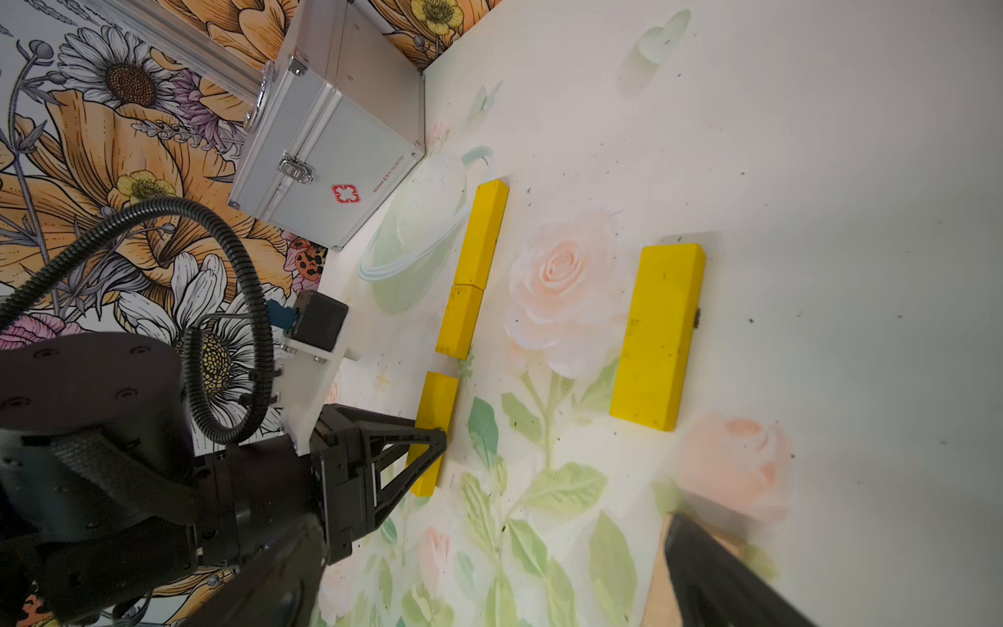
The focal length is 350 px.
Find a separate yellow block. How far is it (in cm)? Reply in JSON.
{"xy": [492, 192], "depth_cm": 31.9}
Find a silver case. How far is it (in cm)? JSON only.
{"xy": [339, 114], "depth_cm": 41.4}
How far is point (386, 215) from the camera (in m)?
0.507
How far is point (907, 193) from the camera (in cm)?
14.2
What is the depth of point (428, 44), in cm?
48.7
